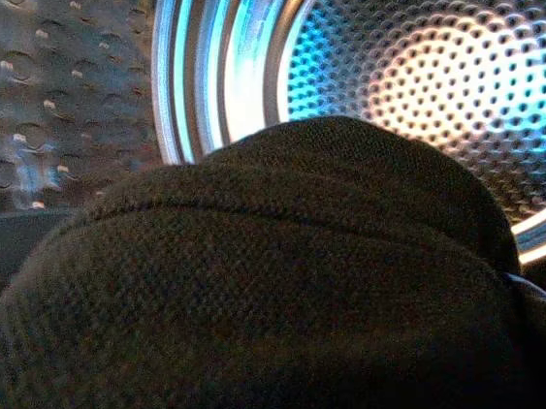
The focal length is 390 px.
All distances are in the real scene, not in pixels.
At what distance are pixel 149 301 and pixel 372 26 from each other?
42.9 cm

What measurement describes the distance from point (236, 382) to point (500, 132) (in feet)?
1.337

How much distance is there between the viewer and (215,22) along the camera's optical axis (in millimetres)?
422

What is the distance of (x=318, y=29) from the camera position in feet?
1.437

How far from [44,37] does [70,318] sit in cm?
34.8

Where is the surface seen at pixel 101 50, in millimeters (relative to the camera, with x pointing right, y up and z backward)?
(-163, 146, -374)

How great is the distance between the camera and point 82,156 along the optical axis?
0.378m

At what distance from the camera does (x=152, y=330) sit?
64 mm

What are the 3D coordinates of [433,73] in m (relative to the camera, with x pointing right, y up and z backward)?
(0.166, 0.136, -0.405)

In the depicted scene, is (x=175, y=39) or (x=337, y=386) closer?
(x=337, y=386)

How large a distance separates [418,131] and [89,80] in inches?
13.23

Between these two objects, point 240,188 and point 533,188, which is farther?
point 533,188

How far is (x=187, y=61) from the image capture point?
1.380 feet

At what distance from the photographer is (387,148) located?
0.273 feet

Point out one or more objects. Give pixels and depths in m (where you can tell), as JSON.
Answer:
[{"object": "dark knit cloth", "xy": [286, 298]}, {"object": "washer drum", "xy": [431, 76], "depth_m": 0.406}]

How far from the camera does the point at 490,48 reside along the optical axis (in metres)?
0.373

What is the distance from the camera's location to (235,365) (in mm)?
62
